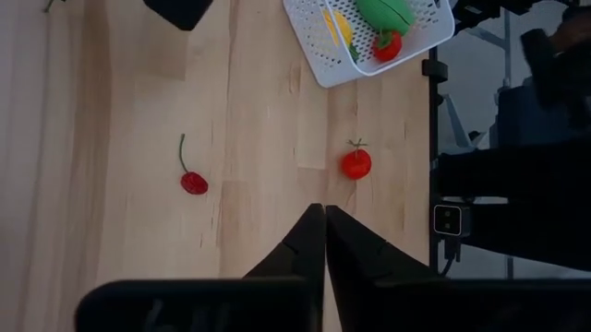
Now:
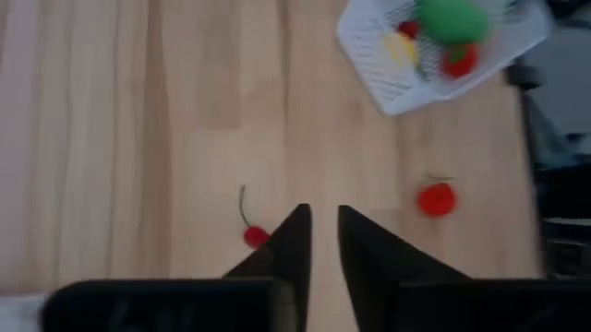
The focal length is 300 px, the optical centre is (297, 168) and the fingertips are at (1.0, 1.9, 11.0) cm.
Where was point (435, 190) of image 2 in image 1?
[355, 156]
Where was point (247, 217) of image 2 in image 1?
[186, 163]
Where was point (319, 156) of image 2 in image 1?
[258, 115]
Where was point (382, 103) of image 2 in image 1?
[318, 74]
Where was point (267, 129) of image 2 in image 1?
[210, 85]
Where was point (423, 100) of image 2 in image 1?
[352, 77]
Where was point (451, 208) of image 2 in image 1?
[366, 173]
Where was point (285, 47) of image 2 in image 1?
[234, 8]
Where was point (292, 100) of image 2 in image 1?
[236, 61]
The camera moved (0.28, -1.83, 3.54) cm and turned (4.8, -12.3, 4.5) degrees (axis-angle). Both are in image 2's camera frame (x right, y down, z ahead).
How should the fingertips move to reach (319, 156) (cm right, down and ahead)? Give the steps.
Match in image 1: (258, 115)
Lens distortion: small
Without the rotation = (258, 115) rotated by (-4.8, 12.3, -4.5) degrees = (320, 142)
Shift in y = 142 - 156 = -14 px
Pixels from centre = 142 - 168 = -26 px
Depth = (focal length * move down - pixels from centre * move ahead) / shift = (300 * (-1.83) - (-26) * 3.54) / (-14) = (-549 - (-92.04)) / (-14) = -456.96 / (-14) = 32.6 cm
Right of the camera = (x - centre x) * depth / focal length = (319 - 297) * 32.6 / 300 = 2.4 cm
Down from the camera = (y - centre y) * depth / focal length = (156 - 168) * 32.6 / 300 = -1.3 cm
From the fingertips = (right, down, depth) - fingertips = (2.4, -1.3, 32.6) - (1.0, 1.9, 11.0) = (1.4, -3.2, 21.6) cm
Between the fingers? no
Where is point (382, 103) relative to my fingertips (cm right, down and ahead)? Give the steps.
Match in image 1: (318, 74)
Lens distortion: small
Without the rotation = (318, 74) rotated by (-4.8, 12.3, -4.5) degrees = (377, 94)
Shift in y = 94 - 103 = -9 px, too small to triangulate
Depth by eye ~ 33.6 cm
Right of the camera = (x - centre x) * depth / focal length = (382 - 297) * 33.6 / 300 = 9.5 cm
Down from the camera = (y - centre y) * depth / focal length = (103 - 168) * 33.6 / 300 = -7.3 cm
From the fingertips = (right, down, depth) - fingertips = (9.5, -7.3, 33.6) - (1.0, 1.9, 11.0) = (8.5, -9.2, 22.6) cm
Between the fingers? no
